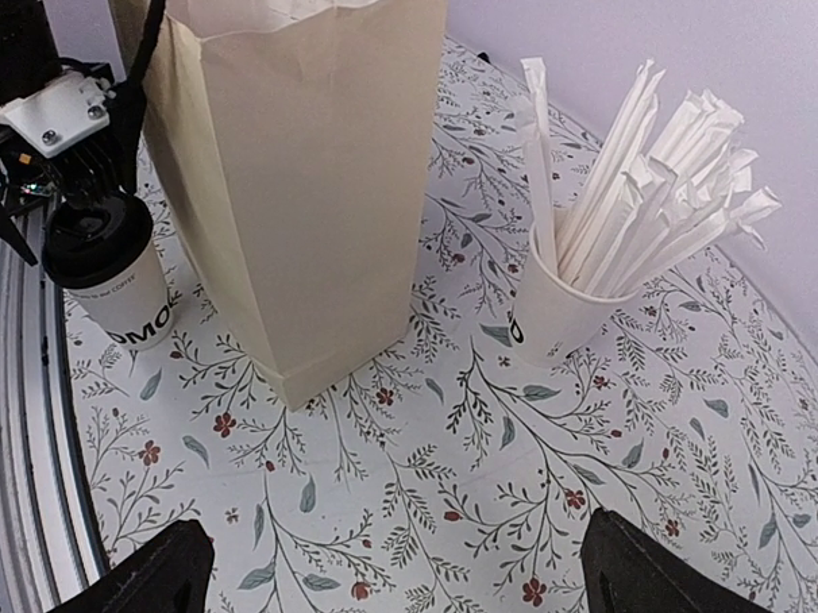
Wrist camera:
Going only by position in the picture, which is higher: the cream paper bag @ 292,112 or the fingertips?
The cream paper bag @ 292,112

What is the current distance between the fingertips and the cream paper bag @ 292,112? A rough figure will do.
About 146 mm

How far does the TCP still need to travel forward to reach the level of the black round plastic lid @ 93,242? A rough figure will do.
About 192 mm

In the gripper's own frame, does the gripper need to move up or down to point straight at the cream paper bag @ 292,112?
Up

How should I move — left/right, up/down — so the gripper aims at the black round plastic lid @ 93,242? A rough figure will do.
Left by 194 mm and up by 19 mm

